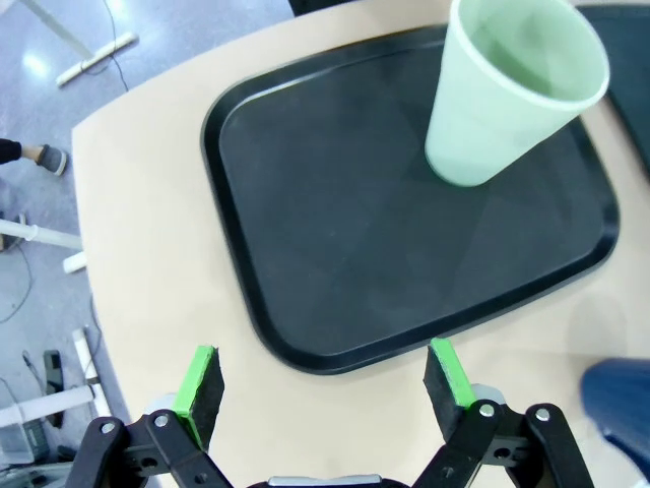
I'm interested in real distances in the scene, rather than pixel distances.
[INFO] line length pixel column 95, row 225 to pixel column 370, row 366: 29.3 centimetres
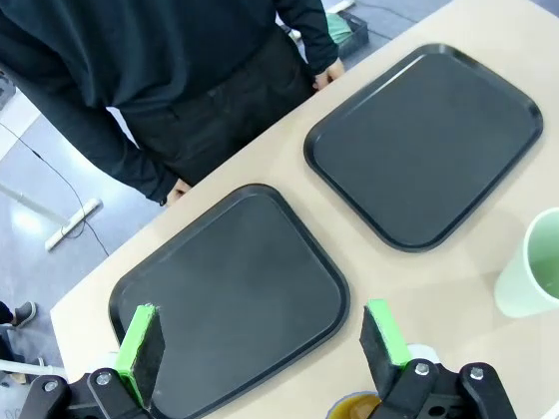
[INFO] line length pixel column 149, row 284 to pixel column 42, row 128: 297.0 centimetres
